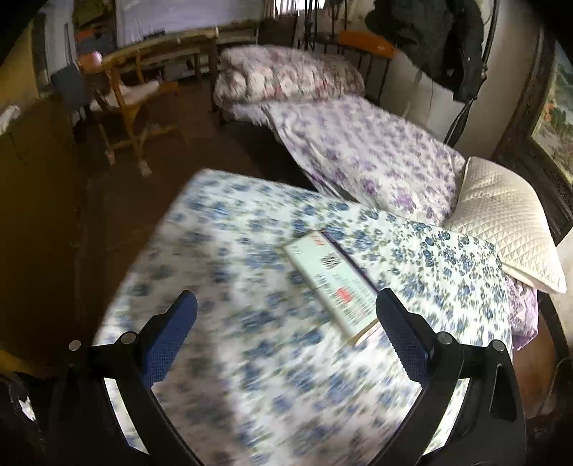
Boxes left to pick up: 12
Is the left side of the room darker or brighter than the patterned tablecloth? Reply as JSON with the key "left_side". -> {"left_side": "darker"}
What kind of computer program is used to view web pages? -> A web browser
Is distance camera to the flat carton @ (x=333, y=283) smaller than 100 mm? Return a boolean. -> false
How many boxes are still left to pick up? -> 12 boxes
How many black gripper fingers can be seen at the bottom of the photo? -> Two
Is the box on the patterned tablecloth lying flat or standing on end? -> It is lying flat on the tablecloth.
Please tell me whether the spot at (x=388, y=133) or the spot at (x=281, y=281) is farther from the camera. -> the spot at (x=388, y=133)
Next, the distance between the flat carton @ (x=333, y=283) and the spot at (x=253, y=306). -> I'd say 72 mm.
